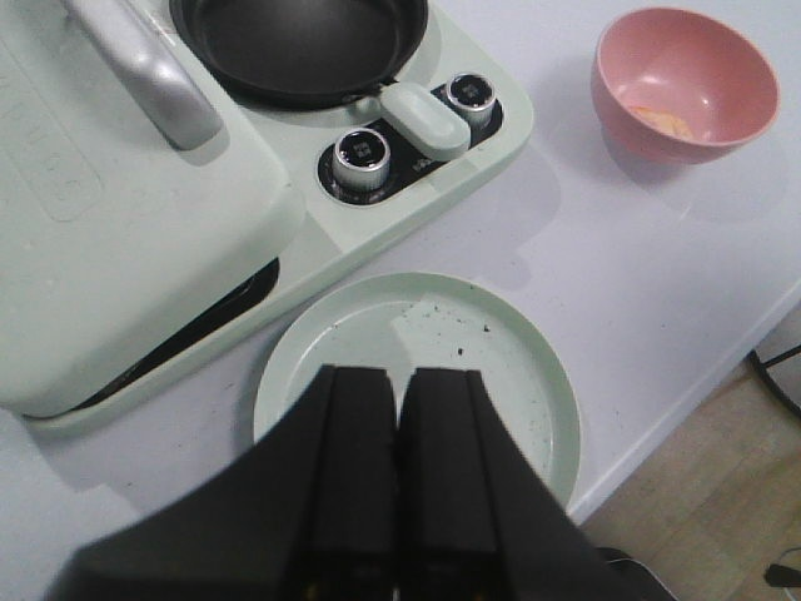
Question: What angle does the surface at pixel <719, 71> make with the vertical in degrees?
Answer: About 34°

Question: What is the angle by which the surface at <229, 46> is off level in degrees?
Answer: About 1°

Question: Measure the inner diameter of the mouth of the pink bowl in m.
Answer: About 0.128 meters

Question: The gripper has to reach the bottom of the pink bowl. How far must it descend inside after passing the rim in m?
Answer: About 0.047 meters

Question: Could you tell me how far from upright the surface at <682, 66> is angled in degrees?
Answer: About 45°

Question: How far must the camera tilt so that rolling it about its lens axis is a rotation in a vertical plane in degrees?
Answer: About 64°

